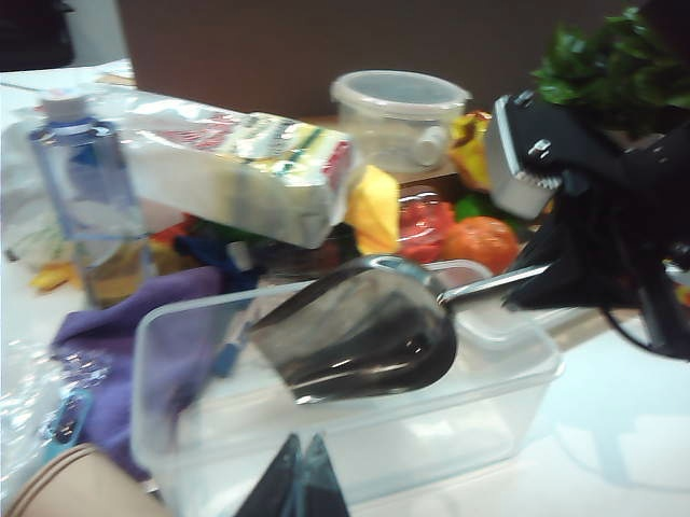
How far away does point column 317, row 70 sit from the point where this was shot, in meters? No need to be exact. Around 0.73 m.
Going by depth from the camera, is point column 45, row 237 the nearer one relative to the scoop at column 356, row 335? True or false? false
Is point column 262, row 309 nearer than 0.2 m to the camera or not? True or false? false
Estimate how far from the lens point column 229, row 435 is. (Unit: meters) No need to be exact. 0.39 m, roughly.
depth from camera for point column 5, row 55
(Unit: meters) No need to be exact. It's about 2.61 m away.
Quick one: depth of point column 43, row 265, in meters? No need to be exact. 0.55 m, roughly.
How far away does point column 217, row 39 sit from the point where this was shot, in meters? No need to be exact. It's 0.65 m away.
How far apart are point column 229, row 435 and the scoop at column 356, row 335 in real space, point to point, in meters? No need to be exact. The distance is about 0.13 m.
